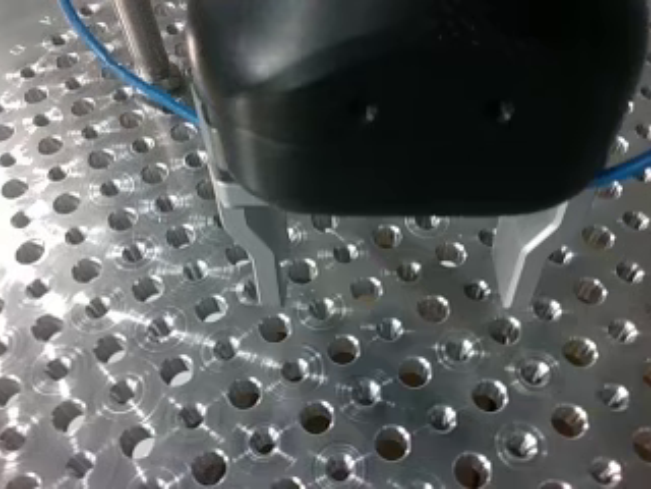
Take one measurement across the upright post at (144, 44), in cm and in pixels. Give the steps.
Physical span ≈ 1.1 cm
Edges: (131, 50), (161, 38)
Apparent span = √((161 − 131)² + (50 − 38)²) = 32 px
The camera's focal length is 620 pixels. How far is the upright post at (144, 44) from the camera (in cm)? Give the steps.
Depth = focal length × physical span / apparent span = 620 × 1.1 / 32 = 21.3 cm
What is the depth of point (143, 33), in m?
0.20
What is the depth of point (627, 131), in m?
0.21
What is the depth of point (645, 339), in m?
0.17
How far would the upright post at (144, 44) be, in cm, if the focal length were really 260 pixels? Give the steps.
Depth = focal length × physical span / apparent span = 260 × 1.1 / 32 = 8.9 cm
